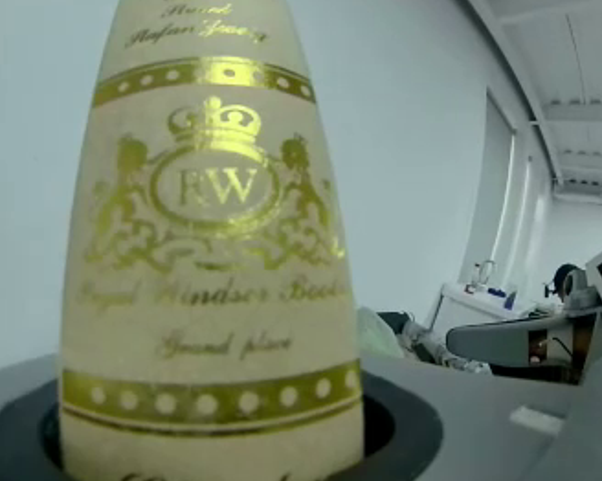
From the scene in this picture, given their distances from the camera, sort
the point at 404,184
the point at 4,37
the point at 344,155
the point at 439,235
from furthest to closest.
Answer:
the point at 439,235, the point at 404,184, the point at 344,155, the point at 4,37

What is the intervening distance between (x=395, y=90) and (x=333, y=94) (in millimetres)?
404

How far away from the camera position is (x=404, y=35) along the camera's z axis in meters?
1.180

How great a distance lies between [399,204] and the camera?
132.7 cm

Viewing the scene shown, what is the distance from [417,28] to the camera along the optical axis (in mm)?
1241

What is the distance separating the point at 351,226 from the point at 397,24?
3.297 ft

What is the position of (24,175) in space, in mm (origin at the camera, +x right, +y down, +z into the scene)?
(-662, -146, 446)

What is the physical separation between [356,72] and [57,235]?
1.192 m

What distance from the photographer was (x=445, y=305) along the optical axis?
1802 mm

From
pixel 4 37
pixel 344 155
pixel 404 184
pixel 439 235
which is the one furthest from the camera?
pixel 439 235

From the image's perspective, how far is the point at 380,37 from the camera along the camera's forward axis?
3.533 feet

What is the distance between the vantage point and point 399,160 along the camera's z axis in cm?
126.6

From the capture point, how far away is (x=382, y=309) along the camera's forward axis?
1439mm

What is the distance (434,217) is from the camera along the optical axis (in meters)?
1.562

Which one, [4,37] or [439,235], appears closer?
[4,37]

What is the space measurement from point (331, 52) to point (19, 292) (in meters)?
1.299

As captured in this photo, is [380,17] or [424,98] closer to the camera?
[380,17]

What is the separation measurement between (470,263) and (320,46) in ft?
5.826

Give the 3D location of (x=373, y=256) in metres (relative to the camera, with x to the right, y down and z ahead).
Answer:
(0.325, 0.071, 1.287)

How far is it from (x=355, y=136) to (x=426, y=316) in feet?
4.186

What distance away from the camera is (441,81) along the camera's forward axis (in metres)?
1.426

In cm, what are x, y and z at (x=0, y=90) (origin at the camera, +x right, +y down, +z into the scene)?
(-70.4, -35.7, 35.3)

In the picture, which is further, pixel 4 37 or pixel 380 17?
pixel 380 17
